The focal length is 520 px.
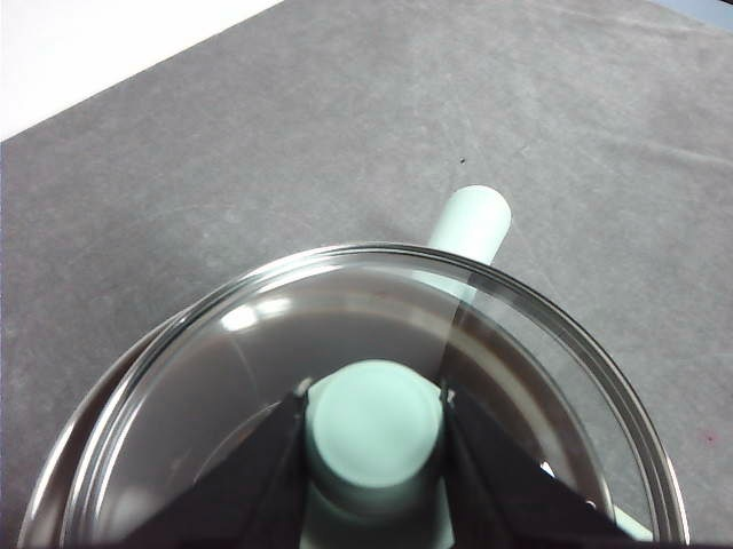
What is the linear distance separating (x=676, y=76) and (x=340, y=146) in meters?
0.347

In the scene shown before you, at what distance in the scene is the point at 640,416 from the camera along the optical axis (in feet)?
0.486

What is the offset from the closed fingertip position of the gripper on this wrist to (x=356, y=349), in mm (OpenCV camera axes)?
(-7, -4, 52)

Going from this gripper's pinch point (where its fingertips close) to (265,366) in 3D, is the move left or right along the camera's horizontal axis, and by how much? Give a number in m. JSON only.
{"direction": "left", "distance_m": 0.037}

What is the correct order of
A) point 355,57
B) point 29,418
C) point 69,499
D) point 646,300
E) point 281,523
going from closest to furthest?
point 281,523 < point 69,499 < point 29,418 < point 646,300 < point 355,57

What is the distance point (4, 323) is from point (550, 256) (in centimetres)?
36.6

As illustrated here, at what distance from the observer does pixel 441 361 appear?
17.2 centimetres

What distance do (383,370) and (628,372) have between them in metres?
0.270

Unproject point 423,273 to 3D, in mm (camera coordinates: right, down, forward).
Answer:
(17, 0, 181)

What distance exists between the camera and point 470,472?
9.0 cm

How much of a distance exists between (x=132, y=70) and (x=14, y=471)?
1.163 ft

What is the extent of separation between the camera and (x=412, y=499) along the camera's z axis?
104 millimetres

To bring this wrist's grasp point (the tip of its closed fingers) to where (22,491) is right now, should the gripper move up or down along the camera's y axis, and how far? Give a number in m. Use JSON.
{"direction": "down", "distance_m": 0.084}

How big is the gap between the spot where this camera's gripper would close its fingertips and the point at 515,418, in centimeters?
5.7

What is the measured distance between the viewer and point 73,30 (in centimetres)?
41.6

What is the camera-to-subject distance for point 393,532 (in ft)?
0.359

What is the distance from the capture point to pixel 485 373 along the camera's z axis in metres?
0.167

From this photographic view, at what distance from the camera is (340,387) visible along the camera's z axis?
108mm

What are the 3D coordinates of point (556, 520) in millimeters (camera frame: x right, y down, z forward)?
(24, 33, 70)

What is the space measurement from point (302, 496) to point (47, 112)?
1.500 feet

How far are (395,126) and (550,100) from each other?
0.151 m

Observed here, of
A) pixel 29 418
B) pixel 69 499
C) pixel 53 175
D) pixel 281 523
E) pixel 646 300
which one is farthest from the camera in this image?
pixel 53 175

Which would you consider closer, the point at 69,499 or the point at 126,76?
the point at 69,499

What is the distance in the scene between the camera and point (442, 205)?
403 millimetres

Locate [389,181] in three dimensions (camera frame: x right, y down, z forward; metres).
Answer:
(0.012, -0.075, 0.416)

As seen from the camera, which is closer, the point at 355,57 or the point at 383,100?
the point at 383,100

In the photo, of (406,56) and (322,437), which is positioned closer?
(322,437)
